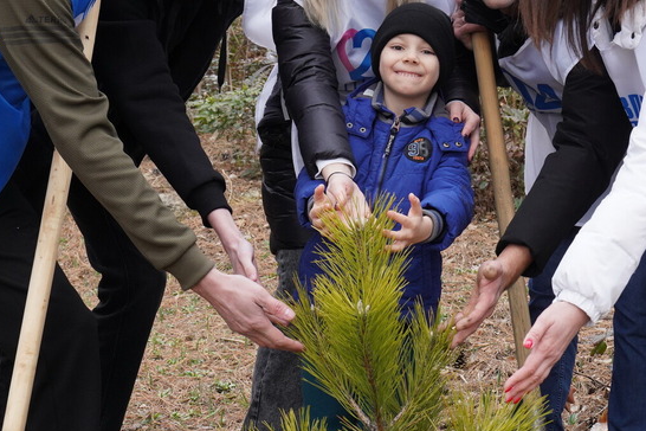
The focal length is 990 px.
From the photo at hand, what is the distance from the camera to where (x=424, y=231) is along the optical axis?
2.32 m

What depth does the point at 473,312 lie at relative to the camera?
6.64 ft

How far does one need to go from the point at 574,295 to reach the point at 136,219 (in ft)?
3.13

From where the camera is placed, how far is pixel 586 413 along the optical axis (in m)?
3.75

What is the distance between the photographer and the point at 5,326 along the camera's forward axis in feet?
7.88

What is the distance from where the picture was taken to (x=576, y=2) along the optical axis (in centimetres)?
229

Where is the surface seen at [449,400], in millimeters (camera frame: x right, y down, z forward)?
(223, 325, 1761)

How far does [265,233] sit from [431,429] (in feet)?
15.2

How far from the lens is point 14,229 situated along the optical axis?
7.93ft

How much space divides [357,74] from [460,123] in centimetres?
35

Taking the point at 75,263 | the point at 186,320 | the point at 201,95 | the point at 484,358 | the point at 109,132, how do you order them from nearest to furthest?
the point at 109,132
the point at 484,358
the point at 186,320
the point at 75,263
the point at 201,95

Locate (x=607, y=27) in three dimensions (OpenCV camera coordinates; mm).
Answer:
(653, -429, 2212)

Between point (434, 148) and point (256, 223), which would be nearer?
point (434, 148)

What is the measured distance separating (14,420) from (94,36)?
93 centimetres

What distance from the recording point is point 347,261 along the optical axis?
5.59ft

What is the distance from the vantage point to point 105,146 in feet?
7.14

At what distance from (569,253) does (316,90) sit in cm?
96

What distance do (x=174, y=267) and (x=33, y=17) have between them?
0.61 metres

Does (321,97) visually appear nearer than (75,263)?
Yes

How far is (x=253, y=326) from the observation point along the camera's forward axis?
2.17 m

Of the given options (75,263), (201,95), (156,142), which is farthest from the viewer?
(201,95)

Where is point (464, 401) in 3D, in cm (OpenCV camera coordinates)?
(24, 31, 167)

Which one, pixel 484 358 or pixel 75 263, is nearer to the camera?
pixel 484 358
